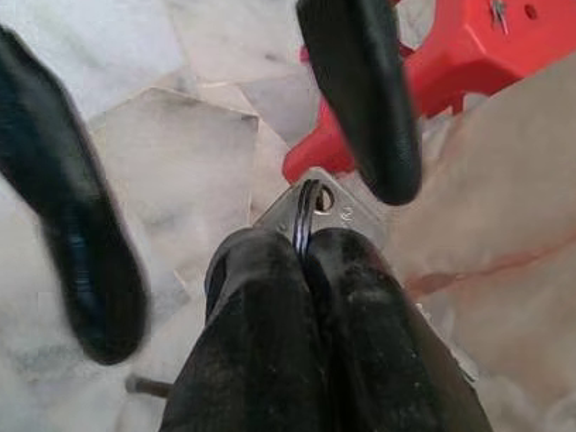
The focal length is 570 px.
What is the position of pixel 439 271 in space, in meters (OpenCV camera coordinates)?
(0.109, 0.040, 0.412)

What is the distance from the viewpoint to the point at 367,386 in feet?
0.197

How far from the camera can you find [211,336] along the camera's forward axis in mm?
66

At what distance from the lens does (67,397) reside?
2.559ft

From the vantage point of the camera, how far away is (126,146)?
935mm

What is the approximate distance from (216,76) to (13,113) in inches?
39.04

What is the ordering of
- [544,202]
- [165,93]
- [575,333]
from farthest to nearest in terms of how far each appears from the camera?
1. [165,93]
2. [544,202]
3. [575,333]

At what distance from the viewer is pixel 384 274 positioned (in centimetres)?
7.7

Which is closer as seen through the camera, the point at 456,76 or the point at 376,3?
the point at 376,3

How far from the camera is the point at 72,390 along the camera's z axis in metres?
0.787

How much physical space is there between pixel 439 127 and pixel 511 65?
0.384 meters

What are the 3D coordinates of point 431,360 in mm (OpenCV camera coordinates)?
(16, 16, 64)

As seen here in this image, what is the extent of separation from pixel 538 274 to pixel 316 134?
680 millimetres

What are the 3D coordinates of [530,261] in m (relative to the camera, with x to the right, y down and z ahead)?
(0.147, 0.028, 0.348)

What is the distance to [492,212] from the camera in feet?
1.278

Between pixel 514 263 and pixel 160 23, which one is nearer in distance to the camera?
pixel 514 263

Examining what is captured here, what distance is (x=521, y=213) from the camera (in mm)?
367

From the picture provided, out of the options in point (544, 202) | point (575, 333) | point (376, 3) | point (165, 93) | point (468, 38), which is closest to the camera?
point (376, 3)

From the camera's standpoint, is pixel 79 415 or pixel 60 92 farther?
pixel 79 415

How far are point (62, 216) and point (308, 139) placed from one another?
3.010 ft

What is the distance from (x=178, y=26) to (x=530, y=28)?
60.6 cm

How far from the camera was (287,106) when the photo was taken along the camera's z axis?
3.705 ft

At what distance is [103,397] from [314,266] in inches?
31.68
